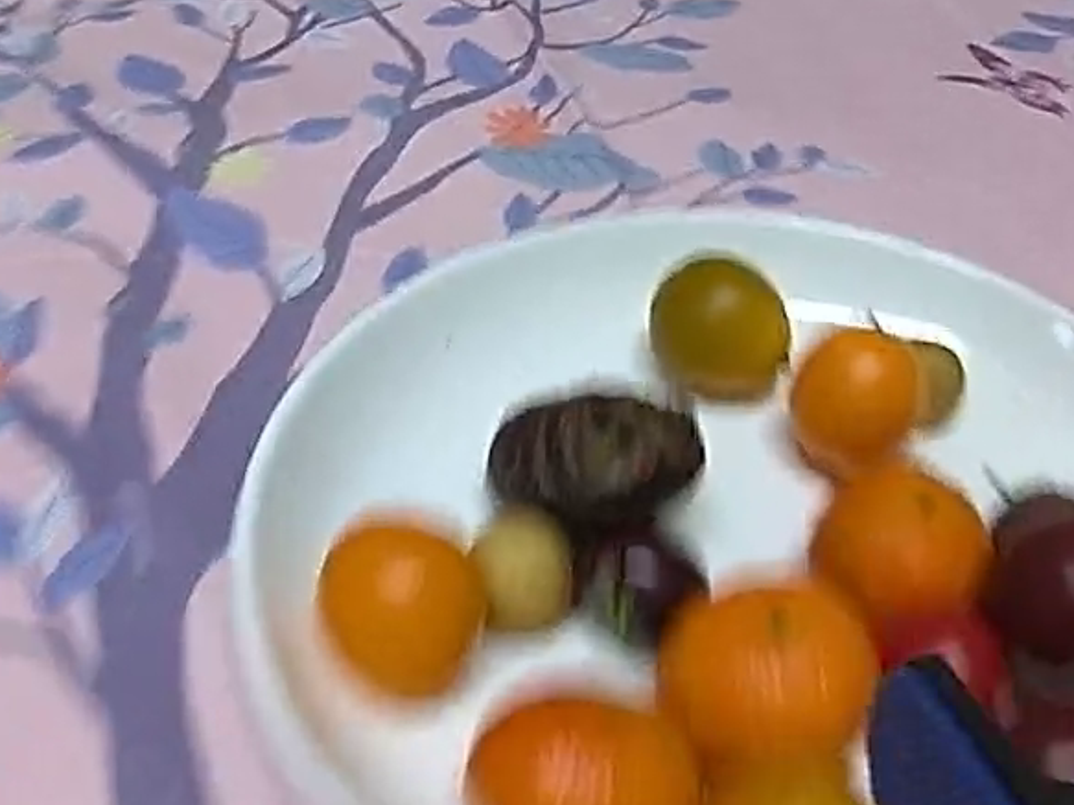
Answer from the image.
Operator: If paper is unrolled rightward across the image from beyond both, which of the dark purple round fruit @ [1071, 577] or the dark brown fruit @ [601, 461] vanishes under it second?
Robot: the dark purple round fruit
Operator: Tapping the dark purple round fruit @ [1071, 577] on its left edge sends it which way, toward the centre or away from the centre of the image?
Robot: away from the centre
